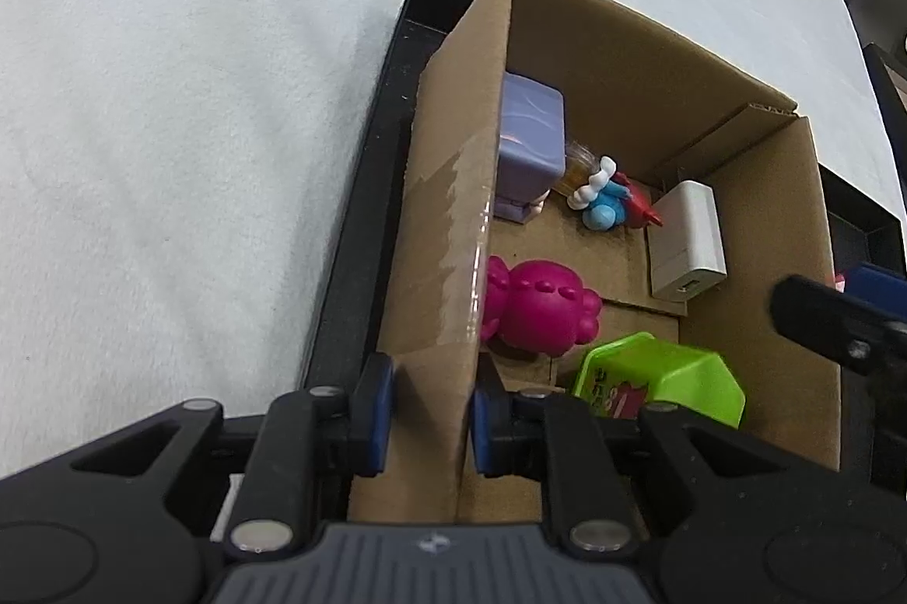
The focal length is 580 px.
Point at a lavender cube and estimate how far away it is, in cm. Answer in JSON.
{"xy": [530, 137], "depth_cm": 21.6}
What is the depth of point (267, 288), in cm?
21.7
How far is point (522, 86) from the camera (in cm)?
22.4
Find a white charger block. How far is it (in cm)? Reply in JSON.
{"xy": [688, 242], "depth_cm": 24.5}
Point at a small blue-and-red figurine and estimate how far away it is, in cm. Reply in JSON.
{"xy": [610, 203], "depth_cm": 24.9}
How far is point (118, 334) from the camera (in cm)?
19.1
